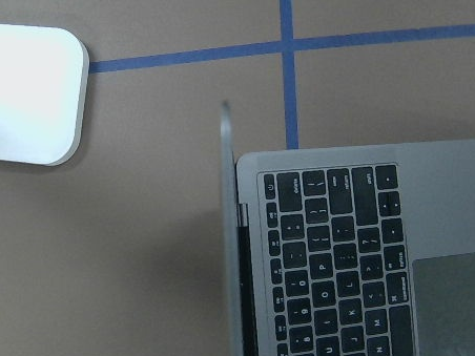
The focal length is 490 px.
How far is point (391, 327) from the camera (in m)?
0.374
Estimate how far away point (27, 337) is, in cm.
43.5
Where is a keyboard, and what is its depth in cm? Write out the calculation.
Location: (334, 251)
Opposite edges: (273, 313), (409, 303)
Apparent size = √((409 - 273)² + (313 - 303)²) = 136 px
Real size ≈ 10.4 cm
Depth = focal length · real size / apparent size = 490 · 10.4 / 136 = 37.5 cm
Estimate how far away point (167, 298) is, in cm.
41.6
